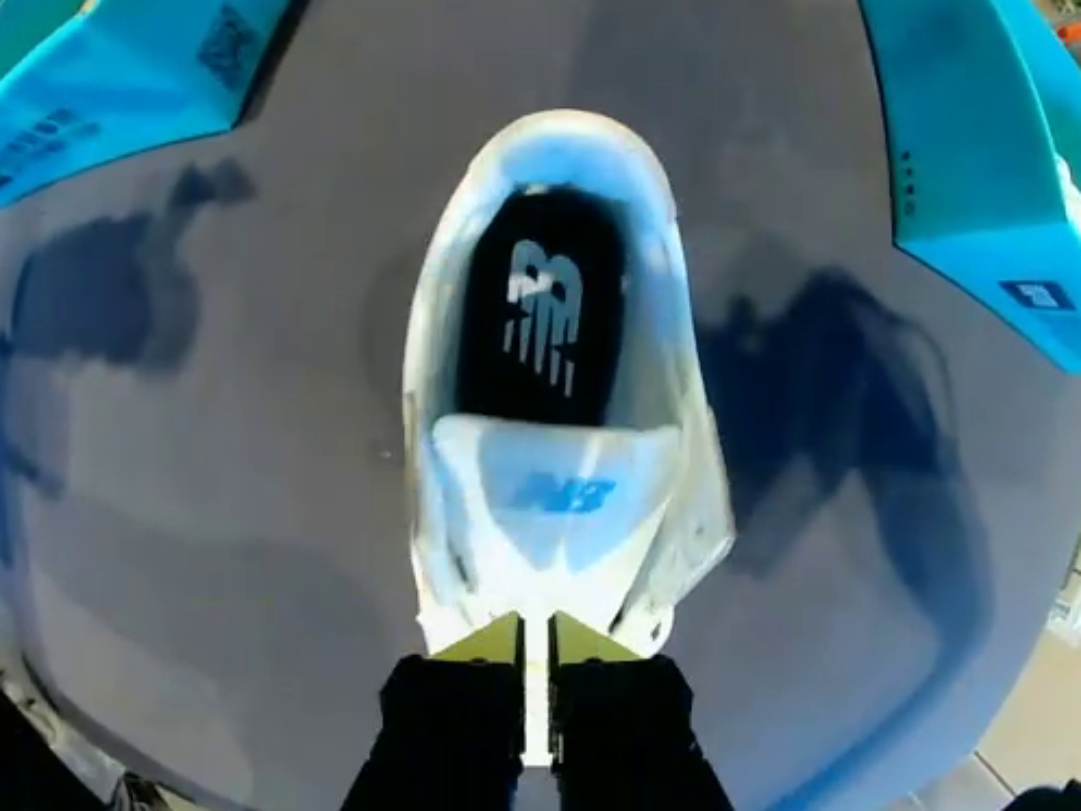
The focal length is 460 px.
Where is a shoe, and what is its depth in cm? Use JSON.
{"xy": [544, 466], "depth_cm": 10.8}
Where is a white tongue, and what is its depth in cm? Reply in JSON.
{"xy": [555, 507], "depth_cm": 11.2}
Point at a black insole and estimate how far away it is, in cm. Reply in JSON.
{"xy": [544, 281], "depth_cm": 16.7}
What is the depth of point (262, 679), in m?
0.246
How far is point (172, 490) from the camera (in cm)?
21.4
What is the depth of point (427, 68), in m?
0.176
